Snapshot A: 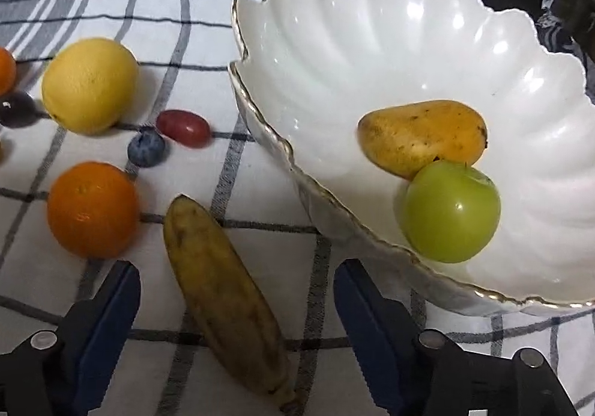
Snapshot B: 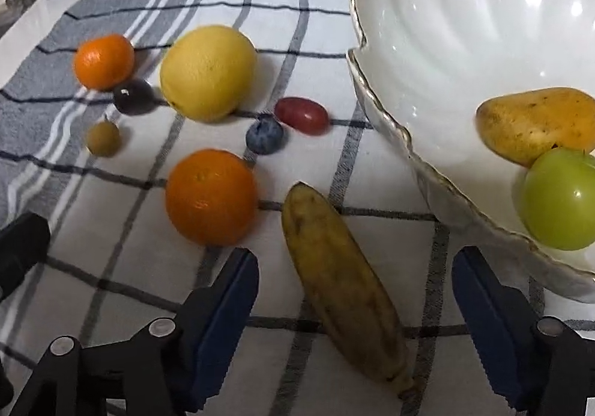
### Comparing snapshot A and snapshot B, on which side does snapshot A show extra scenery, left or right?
Right

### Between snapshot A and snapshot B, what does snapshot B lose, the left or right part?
Right

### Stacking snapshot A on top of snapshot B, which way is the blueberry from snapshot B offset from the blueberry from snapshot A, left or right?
Right

